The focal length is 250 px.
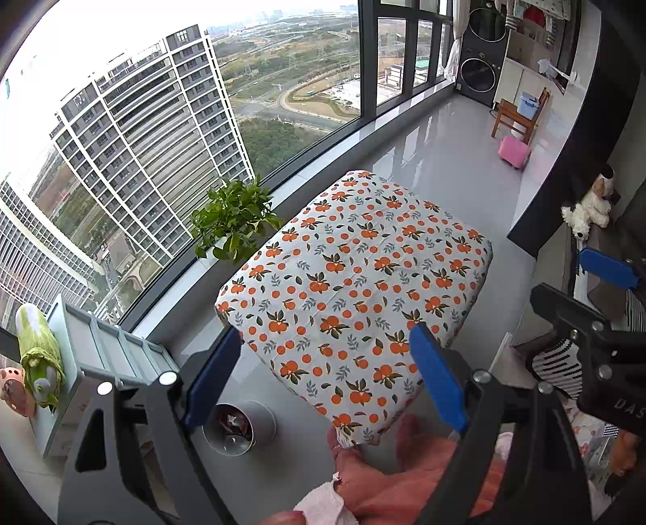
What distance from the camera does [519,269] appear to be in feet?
4.027

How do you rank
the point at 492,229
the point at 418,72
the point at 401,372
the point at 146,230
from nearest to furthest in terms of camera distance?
the point at 401,372 → the point at 146,230 → the point at 492,229 → the point at 418,72

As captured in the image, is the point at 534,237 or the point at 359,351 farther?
the point at 534,237

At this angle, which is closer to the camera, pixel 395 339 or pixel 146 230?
pixel 395 339

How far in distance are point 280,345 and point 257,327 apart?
0.235 ft

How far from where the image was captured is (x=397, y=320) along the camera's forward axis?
1.757 ft

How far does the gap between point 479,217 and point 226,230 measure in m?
1.576

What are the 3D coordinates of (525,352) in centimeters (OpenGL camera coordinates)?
(99.0, -44.4, -86.5)

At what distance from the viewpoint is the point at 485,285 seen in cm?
120.5

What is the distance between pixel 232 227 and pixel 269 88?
809 mm

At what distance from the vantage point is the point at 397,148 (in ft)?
6.196

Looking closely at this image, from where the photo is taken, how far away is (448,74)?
7.831 feet

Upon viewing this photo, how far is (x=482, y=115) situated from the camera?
2.254m

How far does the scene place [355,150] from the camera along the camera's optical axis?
165.0 cm

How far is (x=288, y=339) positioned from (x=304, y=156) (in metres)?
1.327

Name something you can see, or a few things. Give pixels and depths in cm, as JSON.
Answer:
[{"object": "potted plant", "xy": [234, 220], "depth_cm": 103.5}, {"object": "small metal trash bin", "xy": [239, 427], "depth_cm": 78.4}, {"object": "orange-patterned tabletop", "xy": [355, 283], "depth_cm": 58.9}]

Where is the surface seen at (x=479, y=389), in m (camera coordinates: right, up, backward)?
(0.052, -0.043, -0.064)

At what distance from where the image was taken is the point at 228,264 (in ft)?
4.232
